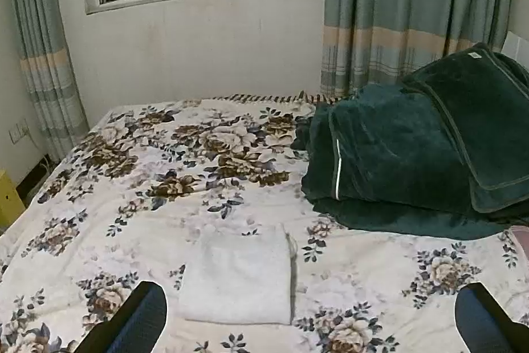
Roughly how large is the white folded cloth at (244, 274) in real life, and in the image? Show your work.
Real size ~ 27.7 cm
Opposite edges: (183, 274), (296, 275)
Apparent size = sqrt((296 - 183)**2 + (275 - 274)**2) = 113 px
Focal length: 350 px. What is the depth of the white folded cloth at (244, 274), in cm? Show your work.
Distance from the camera = focal length * real size / apparent size = 350 * 27.7 / 113 = 85.8 cm
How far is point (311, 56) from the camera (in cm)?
169.2
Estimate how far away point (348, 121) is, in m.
1.057
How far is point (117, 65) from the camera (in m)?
1.776
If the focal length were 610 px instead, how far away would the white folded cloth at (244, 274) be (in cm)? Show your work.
Distance from the camera = focal length * real size / apparent size = 610 * 27.7 / 113 = 149.5 cm
